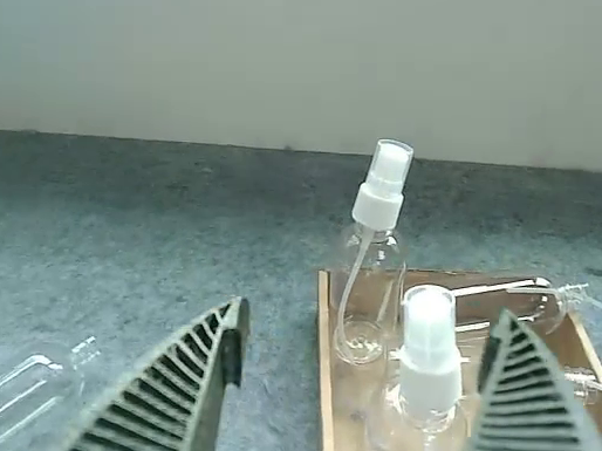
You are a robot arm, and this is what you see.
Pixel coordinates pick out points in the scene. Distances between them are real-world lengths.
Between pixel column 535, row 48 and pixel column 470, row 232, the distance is 15.7 centimetres.
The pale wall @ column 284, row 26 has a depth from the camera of 42.2 centimetres.
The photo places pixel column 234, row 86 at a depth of 45.9 centimetres.
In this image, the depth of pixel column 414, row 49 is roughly 43.0 centimetres.
